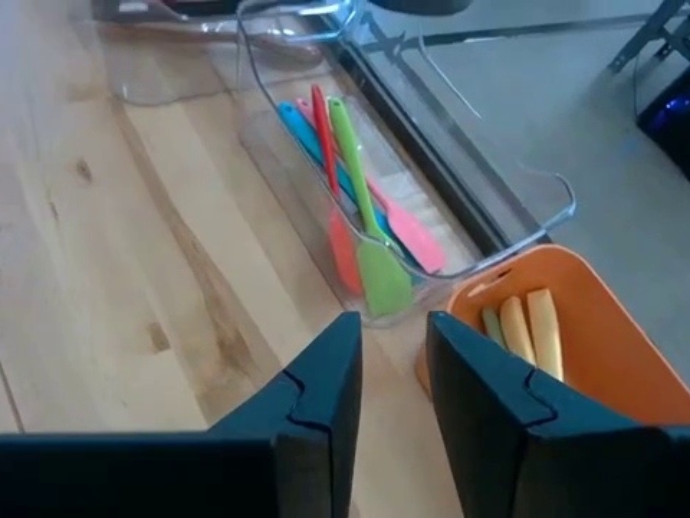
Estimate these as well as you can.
Input: What's the as-the-crow-flies distance from the spot at [551, 438] to the spot at [63, 180] in inches? Return JSON.
Output: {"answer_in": 14.6}
Input: What's the as-the-crow-flies distance from the spot at [210, 338] to the spot at [628, 228] in inches? Return JSON.
Output: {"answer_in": 82.3}
Input: What's the as-the-crow-flies distance from the spot at [233, 259] to the spot at [393, 236] in inches? Return JSON.
Output: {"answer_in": 5.1}
Input: Find the depth of the spot at [210, 338]. (Unit: inches) Return JSON.
Output: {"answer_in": 12.3}
Input: I need to know which is nearer the camera, the spot at [230, 51] or the spot at [233, 259]. Return JSON.
Output: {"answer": "spot at [233, 259]"}
Input: Does the spot at [393, 236] or the spot at [551, 438] sit farther from the camera? Return JSON.
Output: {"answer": "spot at [393, 236]"}
